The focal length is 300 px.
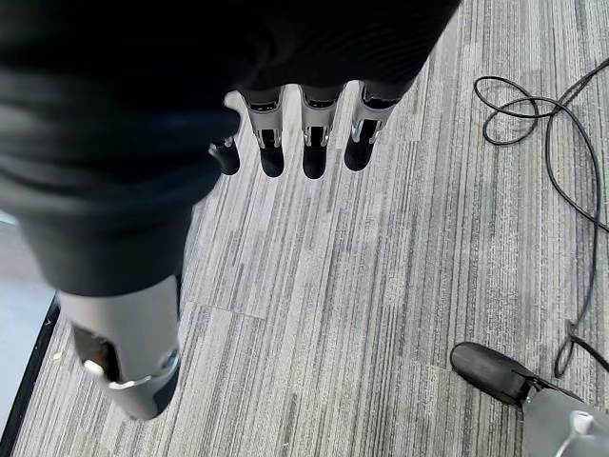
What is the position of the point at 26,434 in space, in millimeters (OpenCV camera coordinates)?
(-984, 718, 1108)

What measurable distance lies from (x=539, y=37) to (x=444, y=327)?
24.20 inches

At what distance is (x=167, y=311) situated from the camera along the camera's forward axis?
0.08 meters

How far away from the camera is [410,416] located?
54.0cm

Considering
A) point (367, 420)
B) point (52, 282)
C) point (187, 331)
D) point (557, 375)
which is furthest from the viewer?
point (187, 331)

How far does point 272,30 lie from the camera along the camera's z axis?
2.47 inches

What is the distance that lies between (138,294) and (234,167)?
0.431ft

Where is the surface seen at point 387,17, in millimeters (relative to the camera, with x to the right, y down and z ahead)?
(22, -50, 67)

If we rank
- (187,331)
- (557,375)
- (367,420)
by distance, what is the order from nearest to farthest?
(557,375)
(367,420)
(187,331)

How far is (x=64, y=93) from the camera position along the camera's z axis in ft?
0.15

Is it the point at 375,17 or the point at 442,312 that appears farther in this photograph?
the point at 442,312

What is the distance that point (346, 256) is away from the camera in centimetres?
66.2

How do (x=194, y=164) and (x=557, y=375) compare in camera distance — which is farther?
(x=557, y=375)

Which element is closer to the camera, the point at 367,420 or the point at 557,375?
the point at 557,375

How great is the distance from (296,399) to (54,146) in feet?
2.27

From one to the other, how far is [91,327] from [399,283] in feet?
1.96

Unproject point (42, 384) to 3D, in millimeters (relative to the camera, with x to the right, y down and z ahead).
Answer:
(-950, 544, 1153)

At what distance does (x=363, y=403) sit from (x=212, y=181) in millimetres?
622

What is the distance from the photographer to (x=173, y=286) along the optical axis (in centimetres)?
7.8

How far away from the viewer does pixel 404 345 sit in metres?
0.57

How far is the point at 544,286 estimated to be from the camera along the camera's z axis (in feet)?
1.63

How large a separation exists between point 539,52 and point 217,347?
3.149ft

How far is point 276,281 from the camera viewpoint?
734 mm
